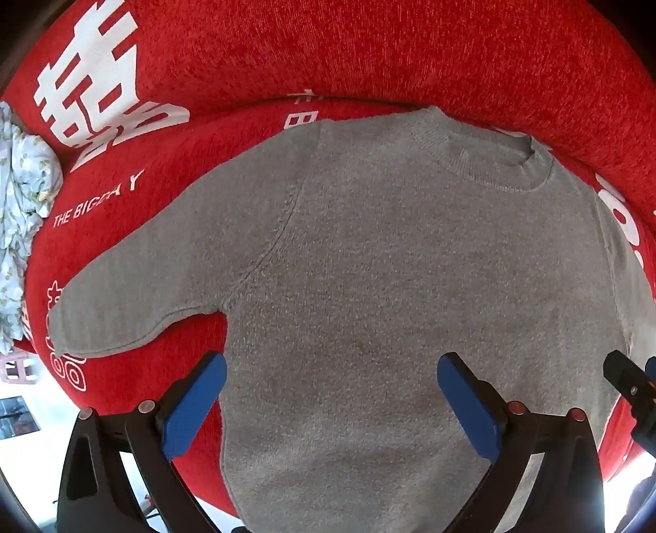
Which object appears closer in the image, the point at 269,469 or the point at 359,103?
the point at 269,469

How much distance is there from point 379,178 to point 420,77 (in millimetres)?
117

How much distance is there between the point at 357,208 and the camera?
0.627 ft

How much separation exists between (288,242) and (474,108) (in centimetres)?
23.3

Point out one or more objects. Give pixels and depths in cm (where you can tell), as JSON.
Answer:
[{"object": "pale floral fabric", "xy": [21, 213]}, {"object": "red plush cover", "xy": [369, 53]}, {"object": "small grey knit sweater", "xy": [369, 263], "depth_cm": 18.6}, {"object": "ribbed round collar", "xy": [484, 160], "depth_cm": 19.5}]

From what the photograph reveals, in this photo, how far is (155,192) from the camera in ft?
0.77

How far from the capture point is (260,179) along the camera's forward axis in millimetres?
205

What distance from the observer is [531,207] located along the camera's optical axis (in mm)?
184

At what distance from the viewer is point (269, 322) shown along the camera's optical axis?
7.05 inches

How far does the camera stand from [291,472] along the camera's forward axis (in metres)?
0.16

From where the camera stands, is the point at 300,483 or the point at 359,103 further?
the point at 359,103

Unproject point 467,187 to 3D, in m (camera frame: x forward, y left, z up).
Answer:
(0.191, -0.123, 0.079)

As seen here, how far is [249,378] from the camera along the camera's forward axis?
6.82 inches

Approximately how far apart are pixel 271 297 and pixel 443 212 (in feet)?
0.50

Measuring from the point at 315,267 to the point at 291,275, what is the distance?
0.02m

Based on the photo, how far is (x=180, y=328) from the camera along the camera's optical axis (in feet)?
0.67

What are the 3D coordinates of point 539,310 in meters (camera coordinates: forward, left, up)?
(0.169, -0.192, -0.031)
